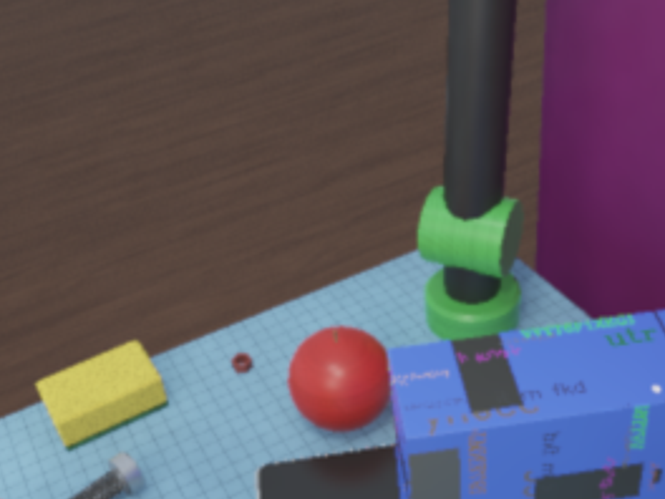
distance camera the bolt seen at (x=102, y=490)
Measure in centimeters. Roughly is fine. 67cm.
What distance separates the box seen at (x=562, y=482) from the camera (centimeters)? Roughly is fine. 46cm.
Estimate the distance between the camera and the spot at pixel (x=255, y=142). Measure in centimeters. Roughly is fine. 287cm.
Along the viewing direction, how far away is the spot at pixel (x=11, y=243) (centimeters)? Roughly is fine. 256cm.
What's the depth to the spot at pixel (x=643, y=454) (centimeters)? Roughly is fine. 46cm.
